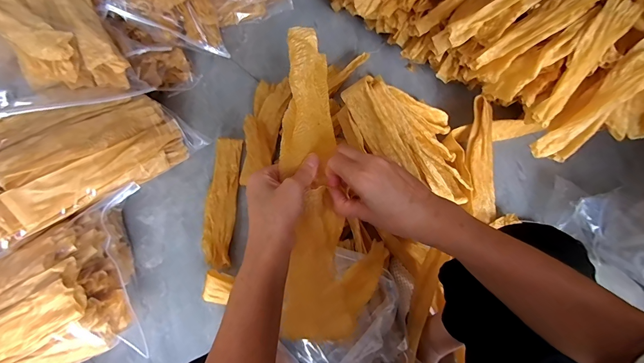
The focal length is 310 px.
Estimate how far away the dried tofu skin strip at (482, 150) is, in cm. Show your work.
Opposite edges: (477, 95), (482, 221)
Real span ≈ 32.9 cm
Span in the image = √((482 − 477)² + (221 − 95)²) = 126 px
Depth = focal length × real span ÷ span in the image = 310 × 32.9 ÷ 126 = 80.9 cm
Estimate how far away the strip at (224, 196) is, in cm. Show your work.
Opposite edges: (228, 137), (215, 269)
Real span ≈ 34.8 cm
Span in the image = √((228 − 215)² + (269 − 137)²) = 133 px
Depth = focal length × real span ÷ span in the image = 310 × 34.8 ÷ 133 = 81.1 cm
